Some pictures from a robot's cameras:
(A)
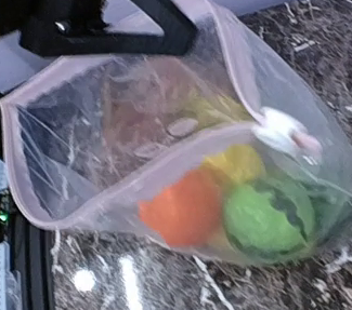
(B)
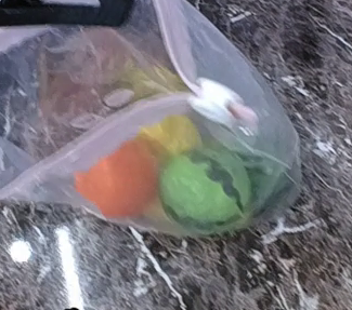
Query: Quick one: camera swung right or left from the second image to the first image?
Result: left
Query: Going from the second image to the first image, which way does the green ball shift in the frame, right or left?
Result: right
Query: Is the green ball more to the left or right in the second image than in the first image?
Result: left
